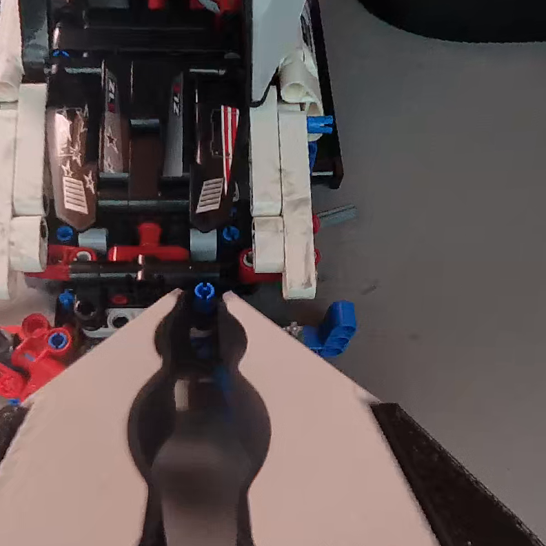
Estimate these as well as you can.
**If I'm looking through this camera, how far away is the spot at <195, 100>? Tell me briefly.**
About 0.162 m from the camera.

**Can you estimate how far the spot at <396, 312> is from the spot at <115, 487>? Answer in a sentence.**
I'd say 0.134 m.

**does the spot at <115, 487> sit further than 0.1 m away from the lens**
no

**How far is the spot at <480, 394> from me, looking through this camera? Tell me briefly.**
0.180 m.

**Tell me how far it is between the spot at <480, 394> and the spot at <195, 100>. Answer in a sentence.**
I'd say 0.124 m.

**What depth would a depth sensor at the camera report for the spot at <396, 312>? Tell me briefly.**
Somewhere near 0.191 m.

